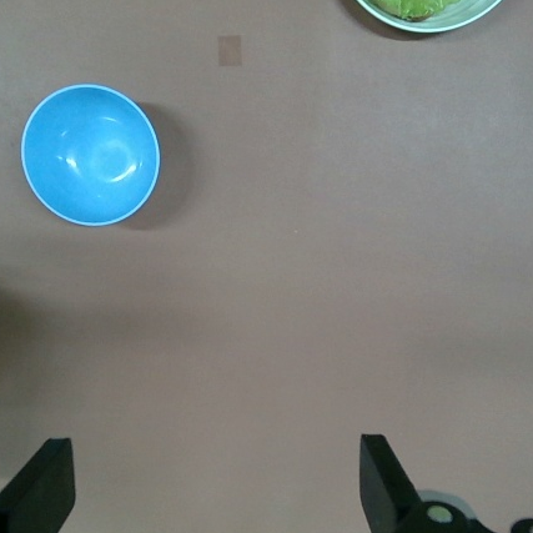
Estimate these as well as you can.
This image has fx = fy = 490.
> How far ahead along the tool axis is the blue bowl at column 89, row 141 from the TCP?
Looks like 0.352 metres.
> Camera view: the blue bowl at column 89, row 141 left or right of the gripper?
Going by the photo, left.
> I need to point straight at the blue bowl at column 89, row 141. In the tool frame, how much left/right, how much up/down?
Go 0.157 metres to the left and 0.158 metres up.
